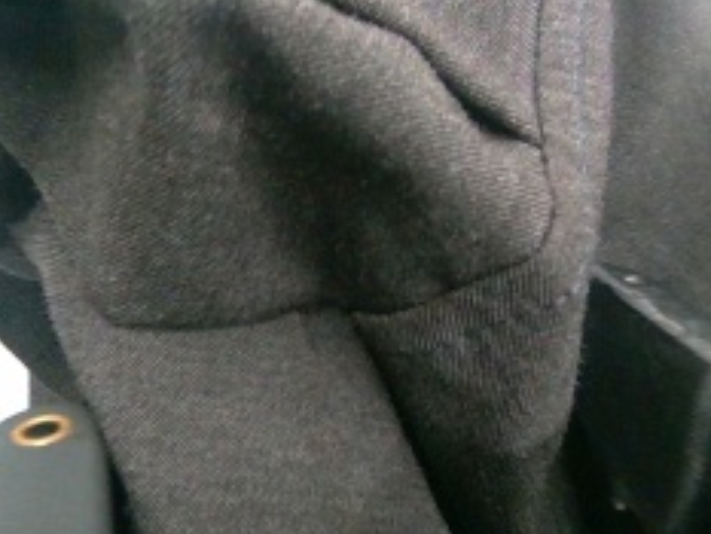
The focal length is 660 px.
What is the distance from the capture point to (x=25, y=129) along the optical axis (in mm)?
72

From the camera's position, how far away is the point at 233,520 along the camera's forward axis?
6.2 cm

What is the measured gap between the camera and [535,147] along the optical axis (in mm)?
68

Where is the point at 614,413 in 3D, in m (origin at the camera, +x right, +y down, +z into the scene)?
(0.032, 0.018, 0.082)

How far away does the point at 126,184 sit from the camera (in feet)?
0.213

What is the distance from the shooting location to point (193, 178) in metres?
0.065

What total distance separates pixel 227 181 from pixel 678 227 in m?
0.067

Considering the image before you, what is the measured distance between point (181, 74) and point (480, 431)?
0.157 ft

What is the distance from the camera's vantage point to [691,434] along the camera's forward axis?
0.069 m

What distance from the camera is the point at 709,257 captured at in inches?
3.76

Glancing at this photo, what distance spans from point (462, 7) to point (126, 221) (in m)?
0.040

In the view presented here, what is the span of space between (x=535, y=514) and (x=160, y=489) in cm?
4.3

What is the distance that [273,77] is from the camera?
0.204 ft

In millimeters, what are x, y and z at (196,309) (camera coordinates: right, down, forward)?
(-17, 5, 69)

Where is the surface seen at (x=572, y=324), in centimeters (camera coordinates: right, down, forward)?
(2.3, 0.6, 7.0)

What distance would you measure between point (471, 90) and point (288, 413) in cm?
3.7

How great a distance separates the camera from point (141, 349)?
2.71 inches
